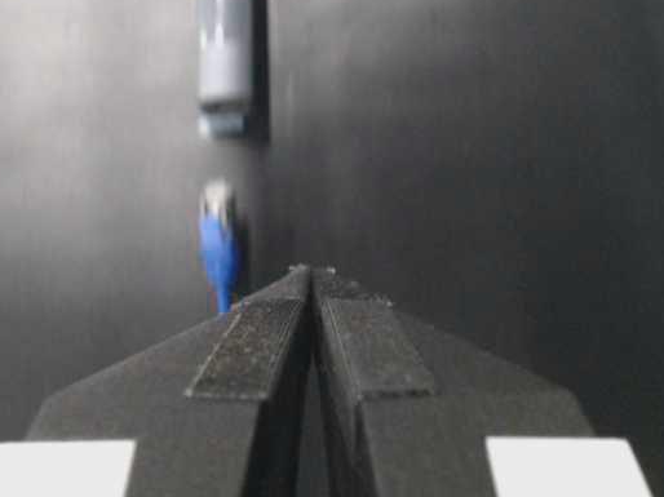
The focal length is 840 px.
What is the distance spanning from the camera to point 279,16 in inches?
13.53

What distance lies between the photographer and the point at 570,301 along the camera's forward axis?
31.2 centimetres

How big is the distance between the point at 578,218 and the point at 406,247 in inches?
2.58

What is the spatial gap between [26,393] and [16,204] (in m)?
0.074

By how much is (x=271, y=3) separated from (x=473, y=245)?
5.09 inches

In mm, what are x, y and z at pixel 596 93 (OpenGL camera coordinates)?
(103, 61, -333)

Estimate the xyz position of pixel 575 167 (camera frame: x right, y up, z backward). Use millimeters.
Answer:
(93, 31, -325)

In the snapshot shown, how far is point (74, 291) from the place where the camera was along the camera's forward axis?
0.316m

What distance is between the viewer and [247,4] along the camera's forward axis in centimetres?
34.4

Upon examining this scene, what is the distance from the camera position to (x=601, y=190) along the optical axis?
1.060 ft

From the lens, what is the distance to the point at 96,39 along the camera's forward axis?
34.3cm

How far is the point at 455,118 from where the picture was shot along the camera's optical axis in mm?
332

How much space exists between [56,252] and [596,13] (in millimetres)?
234

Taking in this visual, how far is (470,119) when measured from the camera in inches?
13.05

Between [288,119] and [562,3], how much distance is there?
0.395 ft

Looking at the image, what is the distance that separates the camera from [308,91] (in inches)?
13.22

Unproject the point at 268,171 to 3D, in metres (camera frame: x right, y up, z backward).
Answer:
(-0.025, 0.030, -0.328)
